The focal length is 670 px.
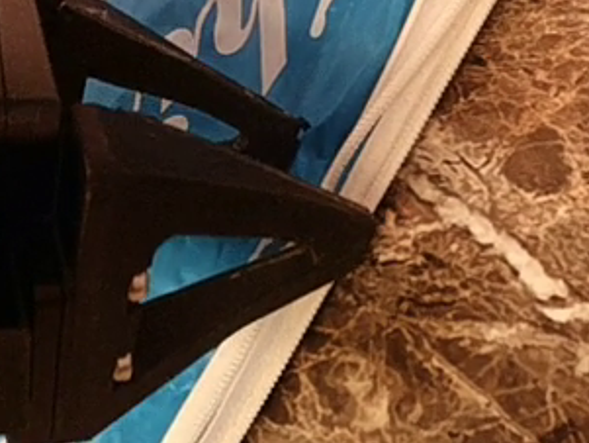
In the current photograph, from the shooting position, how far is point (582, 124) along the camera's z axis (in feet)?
0.469

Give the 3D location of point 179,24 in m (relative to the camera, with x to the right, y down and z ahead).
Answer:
(-0.042, -0.072, 0.237)

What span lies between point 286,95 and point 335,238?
5.9cm

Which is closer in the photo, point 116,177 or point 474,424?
point 116,177

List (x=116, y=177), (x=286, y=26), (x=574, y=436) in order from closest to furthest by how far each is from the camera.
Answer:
(x=116, y=177)
(x=574, y=436)
(x=286, y=26)

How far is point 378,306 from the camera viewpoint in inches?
6.19

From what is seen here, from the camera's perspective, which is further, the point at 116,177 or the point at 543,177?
the point at 543,177

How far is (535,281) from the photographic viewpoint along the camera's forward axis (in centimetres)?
13.6

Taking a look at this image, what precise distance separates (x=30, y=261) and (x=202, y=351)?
46mm

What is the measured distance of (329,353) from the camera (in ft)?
0.526

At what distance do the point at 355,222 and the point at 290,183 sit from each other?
2.3cm

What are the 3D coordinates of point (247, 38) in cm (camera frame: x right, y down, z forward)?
(-1.5, -5.8, 20.8)

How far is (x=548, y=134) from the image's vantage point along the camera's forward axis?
0.147 metres

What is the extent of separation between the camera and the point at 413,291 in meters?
0.153

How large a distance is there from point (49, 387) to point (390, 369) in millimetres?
77

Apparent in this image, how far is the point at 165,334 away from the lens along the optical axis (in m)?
0.130

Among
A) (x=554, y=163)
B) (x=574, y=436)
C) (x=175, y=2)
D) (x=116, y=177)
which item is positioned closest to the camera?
(x=116, y=177)

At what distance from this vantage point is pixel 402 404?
5.68 inches

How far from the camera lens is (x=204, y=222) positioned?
0.379ft

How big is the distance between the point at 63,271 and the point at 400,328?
0.080 metres

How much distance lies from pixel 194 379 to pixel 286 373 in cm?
2.5

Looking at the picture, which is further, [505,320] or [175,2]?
[175,2]

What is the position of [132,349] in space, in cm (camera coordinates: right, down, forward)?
(-3.0, 2.3, 11.8)
